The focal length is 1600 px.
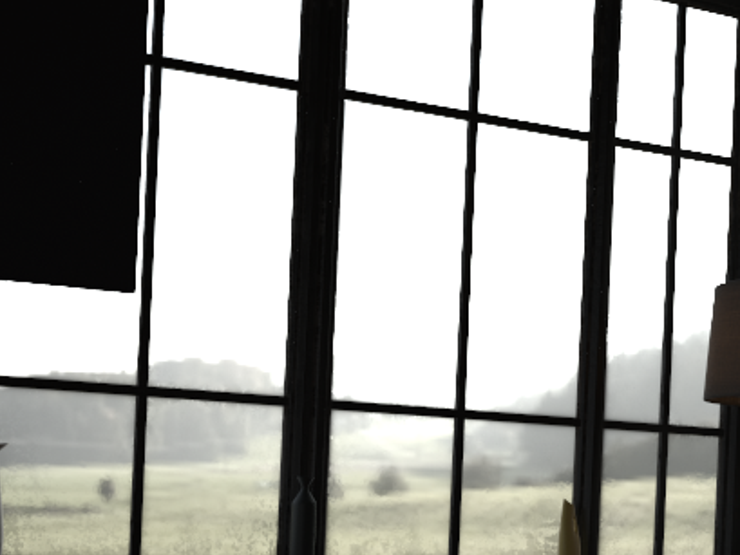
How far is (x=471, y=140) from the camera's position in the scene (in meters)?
5.70

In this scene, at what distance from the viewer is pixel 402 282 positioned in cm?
551

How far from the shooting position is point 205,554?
5049mm

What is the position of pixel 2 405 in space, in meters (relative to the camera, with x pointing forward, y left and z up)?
(4.77, 1.10, -0.38)

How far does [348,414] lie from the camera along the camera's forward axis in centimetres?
536

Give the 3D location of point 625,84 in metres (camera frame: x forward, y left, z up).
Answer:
(6.08, -0.93, 0.70)

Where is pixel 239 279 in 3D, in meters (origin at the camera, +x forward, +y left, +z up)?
(5.21, 0.42, -0.01)

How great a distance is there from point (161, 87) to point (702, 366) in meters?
2.37

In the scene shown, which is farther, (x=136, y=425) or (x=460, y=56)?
(x=460, y=56)

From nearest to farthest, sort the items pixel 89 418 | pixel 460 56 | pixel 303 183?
1. pixel 89 418
2. pixel 303 183
3. pixel 460 56

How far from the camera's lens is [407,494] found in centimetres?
545

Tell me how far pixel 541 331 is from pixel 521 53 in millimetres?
985

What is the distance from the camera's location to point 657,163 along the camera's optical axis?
20.1 feet

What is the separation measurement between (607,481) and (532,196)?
107cm

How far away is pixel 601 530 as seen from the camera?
5851 millimetres

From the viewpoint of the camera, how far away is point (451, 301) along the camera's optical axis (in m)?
5.61

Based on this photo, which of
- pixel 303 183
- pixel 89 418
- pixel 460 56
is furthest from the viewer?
pixel 460 56

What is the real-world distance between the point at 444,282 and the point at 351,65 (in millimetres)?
795

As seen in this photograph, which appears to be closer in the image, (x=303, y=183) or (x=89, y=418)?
(x=89, y=418)

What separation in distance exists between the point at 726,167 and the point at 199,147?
220cm

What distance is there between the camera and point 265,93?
5.32 meters

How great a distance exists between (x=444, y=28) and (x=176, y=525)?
1968 millimetres
